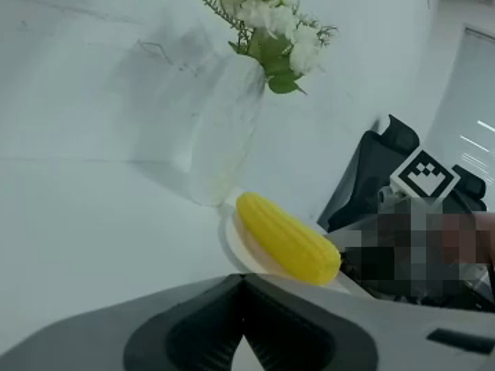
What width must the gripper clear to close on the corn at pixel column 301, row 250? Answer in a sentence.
My estimate is 5.3 cm.
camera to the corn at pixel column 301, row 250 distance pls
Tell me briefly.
Maybe 20.6 cm.
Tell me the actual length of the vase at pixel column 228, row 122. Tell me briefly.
20.2 cm.
